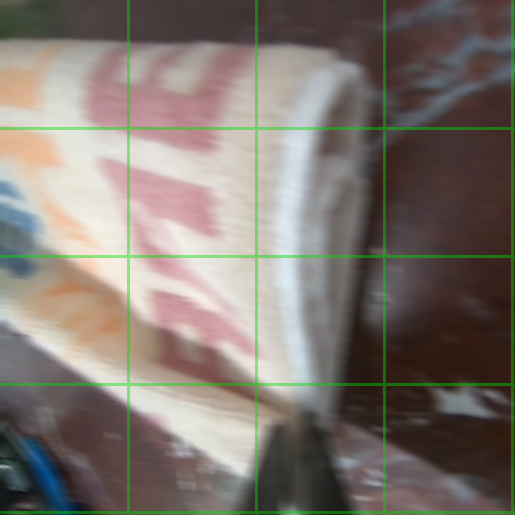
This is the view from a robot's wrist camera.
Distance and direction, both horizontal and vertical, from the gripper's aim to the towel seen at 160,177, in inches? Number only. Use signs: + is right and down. [-1.1, -2.6]
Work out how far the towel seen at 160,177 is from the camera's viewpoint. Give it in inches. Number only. 3.0
